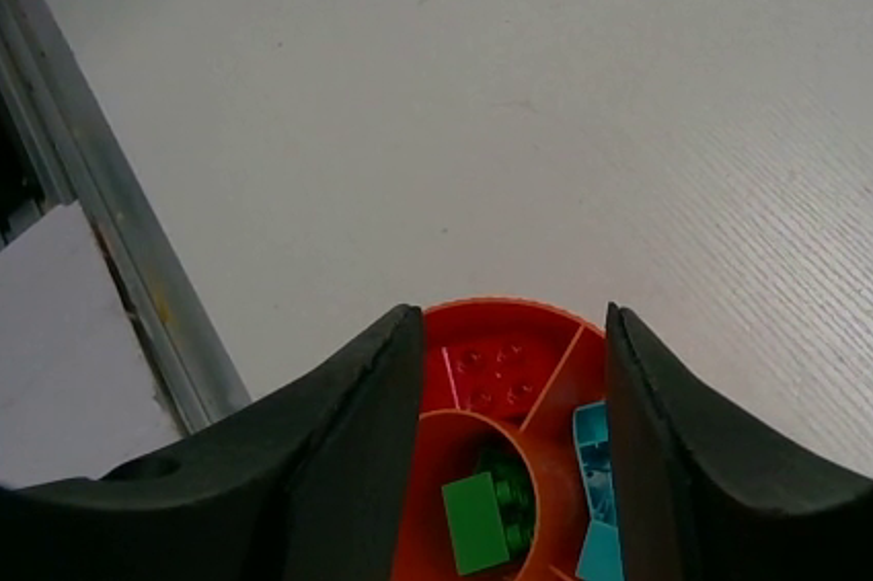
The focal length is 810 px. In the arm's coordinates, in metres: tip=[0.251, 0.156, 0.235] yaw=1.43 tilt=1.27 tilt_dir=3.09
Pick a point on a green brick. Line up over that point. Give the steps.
Green brick: at (479, 547)
Going straight down, the gripper lands at: (671, 453)
Gap right in the image: about -0.056 m
Gap up in the image: about -0.039 m
Image right, in the arm's axes = (cos(yaw), sin(yaw)) = (cos(1.43), sin(1.43)) = (0.140, 0.990)
Image up, in the arm's axes = (-sin(yaw), cos(yaw)) = (-0.990, 0.140)
Move = gap right * image right + gap up * image up = -0.056 * (0.140, 0.990) + (-0.039) * (-0.990, 0.140) = (0.031, -0.061) m
Goal = tip + move = (0.251, 0.156) + (0.031, -0.061) = (0.282, 0.095) m
Distance to move = sqrt(0.031^2 + (-0.061)^2) = 0.068 m
Lined up already (within 0.02 m)? 0.068 >= 0.02, so no
